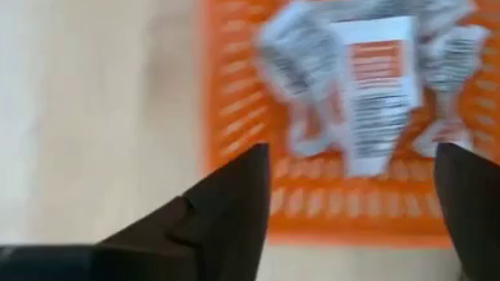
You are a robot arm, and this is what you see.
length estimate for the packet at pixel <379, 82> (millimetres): 61
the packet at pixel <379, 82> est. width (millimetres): 32
